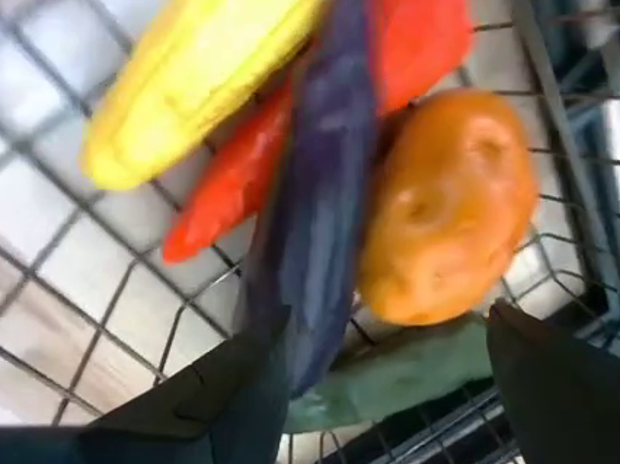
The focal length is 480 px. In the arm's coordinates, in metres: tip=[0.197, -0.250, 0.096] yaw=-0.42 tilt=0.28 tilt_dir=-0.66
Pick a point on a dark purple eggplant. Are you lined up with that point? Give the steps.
Dark purple eggplant: pixel (300, 261)
Where the gripper would land: (347, 242)
Error right in the image ≈ -0.016 m
Error up in the image ≈ -0.004 m
Image right, in the arm's axes = (cos(yaw), sin(yaw)) = (cos(-0.42), sin(-0.42)) = (0.913, -0.408)
Image up, in the arm's axes = (-sin(yaw), cos(yaw)) = (0.408, 0.913)
Move = error right × image right + error up × image up = -0.016 × (0.913, -0.408) + (-0.004) × (0.408, 0.913) = (-0.016, 0.003) m
Target = tip + move = (0.197, -0.250) + (-0.016, 0.003) = (0.181, -0.247) m
Length of the move = √((-0.016)² + 0.003²) = 0.016 m
Lined up (within 0.02 m)? 0.016 < 0.02, so yes
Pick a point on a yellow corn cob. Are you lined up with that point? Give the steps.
Yellow corn cob: pixel (223, 35)
Where the gripper would land: (347, 242)
Error right in the image ≈ -0.032 m
Error up in the image ≈ 0.062 m
Image right, in the arm's axes = (cos(yaw), sin(yaw)) = (cos(-0.42), sin(-0.42)) = (0.913, -0.408)
Image up, in the arm's axes = (-sin(yaw), cos(yaw)) = (0.408, 0.913)
Move = error right × image right + error up × image up = -0.032 × (0.913, -0.408) + 0.062 × (0.408, 0.913) = (-0.004, 0.070) m
Target = tip + move = (0.197, -0.250) + (-0.004, 0.070) = (0.193, -0.180) m
Length of the move = √((-0.004)² + 0.070²) = 0.070 m
Lined up (within 0.02 m)? 0.070 ≥ 0.02, so no
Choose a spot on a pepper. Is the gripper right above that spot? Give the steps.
Pepper: pixel (421, 19)
Where the gripper would land: (347, 242)
Error right in the image ≈ 0.030 m
Error up in the image ≈ 0.067 m
Image right, in the arm's axes = (cos(yaw), sin(yaw)) = (cos(-0.42), sin(-0.42)) = (0.913, -0.408)
Image up, in the arm's axes = (-sin(yaw), cos(yaw)) = (0.408, 0.913)
Move = error right × image right + error up × image up = 0.030 × (0.913, -0.408) + 0.067 × (0.408, 0.913) = (0.055, 0.049) m
Target = tip + move = (0.197, -0.250) + (0.055, 0.049) = (0.252, -0.201) m
Length of the move = √(0.055² + 0.049²) = 0.074 m
Lined up (within 0.02 m)? 0.074 ≥ 0.02, so no
